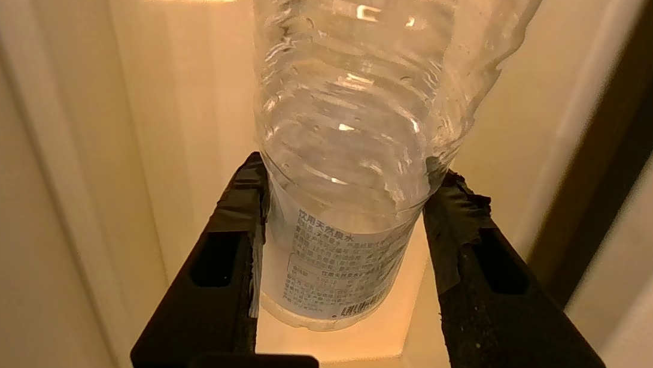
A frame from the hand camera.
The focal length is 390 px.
**How far into the scene is the surface at (316, 293), counting from the camera? Answer in a sentence.**
The depth is 12 cm.

**Verify: the surface at (160, 162) has smaller depth from the camera than the surface at (322, 352). Return a boolean.**
true

**I want to know how far the surface at (174, 105) is from the camera. Tell me briefly.**
About 19 cm from the camera.

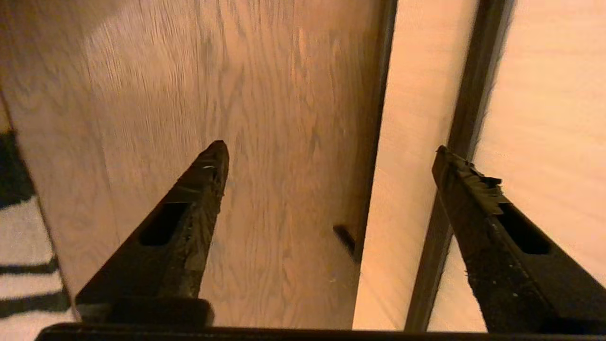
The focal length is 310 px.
**How far into the scene is the surface at (218, 269), counting from the camera? Answer in a sentence.**
The depth is 54 cm.

**Verify: the surface at (289, 101) has smaller depth from the camera than the surface at (556, 195). Return a boolean.**
false

**I want to know how far the surface at (531, 166) is from the camera. Tell me briefly.**
About 20 cm from the camera.

